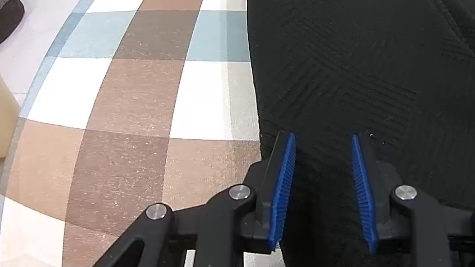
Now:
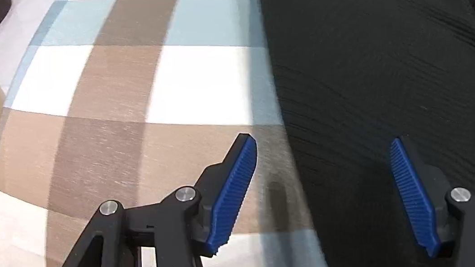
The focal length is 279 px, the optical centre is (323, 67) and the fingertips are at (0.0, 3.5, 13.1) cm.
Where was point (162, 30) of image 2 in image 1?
[182, 44]
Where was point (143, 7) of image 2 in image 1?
[163, 21]
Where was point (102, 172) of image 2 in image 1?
[123, 186]
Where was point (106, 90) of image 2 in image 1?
[127, 103]
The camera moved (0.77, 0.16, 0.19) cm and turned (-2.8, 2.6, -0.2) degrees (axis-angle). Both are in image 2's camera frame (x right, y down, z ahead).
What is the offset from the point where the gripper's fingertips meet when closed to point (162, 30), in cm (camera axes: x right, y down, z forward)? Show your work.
In image 1: (182, 44)
Lens distortion: too large to triangulate
Estimated depth ≈ 21.0 cm
Right of the camera ≈ -13.9 cm
Down from the camera ≈ -3.3 cm
From the fingertips = (right, down, depth) − fingertips = (-13.9, -3.3, 21.0) − (0.0, 3.5, 13.1) = (-13.9, -6.8, 7.9) cm
Would the fingertips close on that exact spot? no
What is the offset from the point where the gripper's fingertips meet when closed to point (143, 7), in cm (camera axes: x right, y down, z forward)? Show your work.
In image 1: (163, 21)
Lens distortion: too large to triangulate
Estimated depth ≈ 22.2 cm
Right of the camera ≈ -17.2 cm
Down from the camera ≈ -5.7 cm
From the fingertips = (right, down, depth) − fingertips = (-17.2, -5.7, 22.2) − (0.0, 3.5, 13.1) = (-17.2, -9.2, 9.1) cm
Would the fingertips close on that exact spot? no
